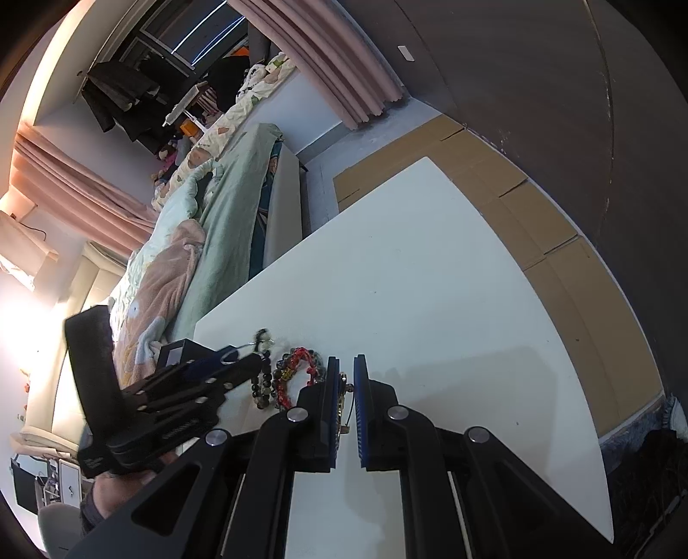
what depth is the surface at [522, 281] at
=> approximately 142 mm
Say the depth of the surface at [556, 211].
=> approximately 537 mm
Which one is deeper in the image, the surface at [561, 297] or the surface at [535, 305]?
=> the surface at [561, 297]
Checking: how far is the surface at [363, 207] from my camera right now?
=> approximately 278 mm
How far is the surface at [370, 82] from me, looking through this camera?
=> approximately 1162 mm
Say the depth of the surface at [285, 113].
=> approximately 1351 mm
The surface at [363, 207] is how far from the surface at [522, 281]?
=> approximately 186 mm
